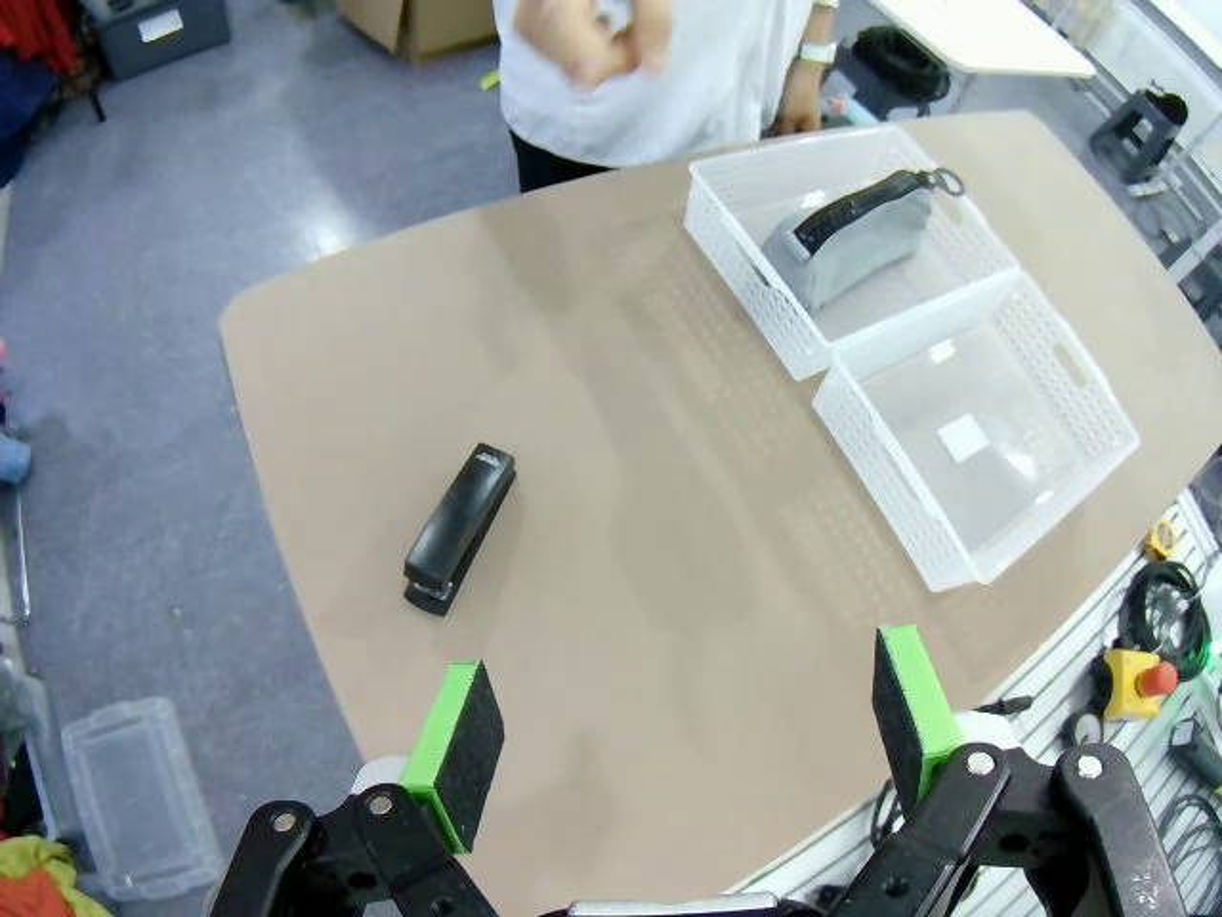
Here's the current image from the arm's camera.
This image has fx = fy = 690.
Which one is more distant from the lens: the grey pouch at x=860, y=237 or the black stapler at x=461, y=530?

the grey pouch

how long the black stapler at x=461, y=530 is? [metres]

approximately 0.119 metres

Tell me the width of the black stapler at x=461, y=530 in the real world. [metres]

approximately 0.036 metres

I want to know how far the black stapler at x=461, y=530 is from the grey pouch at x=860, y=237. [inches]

approximately 17.6 inches

